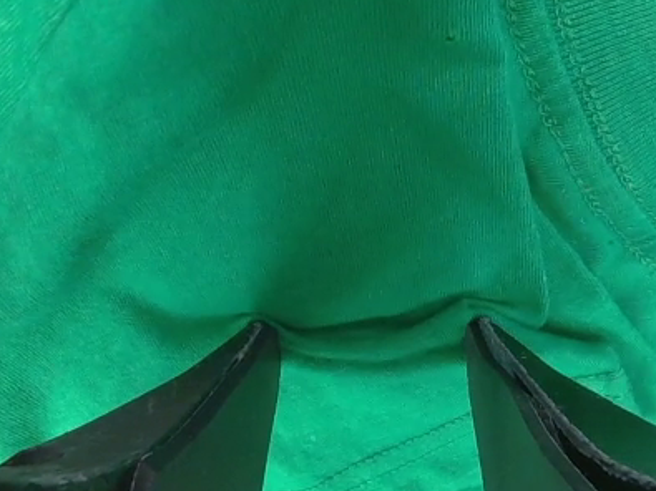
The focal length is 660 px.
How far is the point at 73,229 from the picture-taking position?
0.129m

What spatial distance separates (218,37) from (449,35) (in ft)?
0.124

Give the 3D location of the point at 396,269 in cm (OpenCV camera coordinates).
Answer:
(1.4, 0.5, 13.3)

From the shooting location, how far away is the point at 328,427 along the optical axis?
161 millimetres

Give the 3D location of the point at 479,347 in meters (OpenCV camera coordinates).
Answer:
(0.030, 0.020, 0.127)

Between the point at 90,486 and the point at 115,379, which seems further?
the point at 115,379

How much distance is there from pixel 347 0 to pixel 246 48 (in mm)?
19

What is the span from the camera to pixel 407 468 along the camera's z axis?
0.172 m

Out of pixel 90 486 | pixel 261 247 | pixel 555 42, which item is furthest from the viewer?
pixel 261 247

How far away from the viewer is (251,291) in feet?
0.454

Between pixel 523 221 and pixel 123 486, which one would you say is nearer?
pixel 123 486

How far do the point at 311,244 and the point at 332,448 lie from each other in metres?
0.063

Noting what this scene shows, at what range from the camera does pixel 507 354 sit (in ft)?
0.376

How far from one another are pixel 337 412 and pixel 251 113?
77mm

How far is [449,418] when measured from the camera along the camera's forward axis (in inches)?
6.30

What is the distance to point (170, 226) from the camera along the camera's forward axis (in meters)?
0.129

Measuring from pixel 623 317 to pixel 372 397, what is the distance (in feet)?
0.200

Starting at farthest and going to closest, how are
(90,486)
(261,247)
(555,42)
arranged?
(261,247)
(555,42)
(90,486)

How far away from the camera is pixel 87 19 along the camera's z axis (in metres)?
0.108

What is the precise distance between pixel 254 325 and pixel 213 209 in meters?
0.026

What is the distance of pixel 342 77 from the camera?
113 millimetres

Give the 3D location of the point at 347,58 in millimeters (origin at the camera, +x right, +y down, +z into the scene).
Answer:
(3, -31, 111)
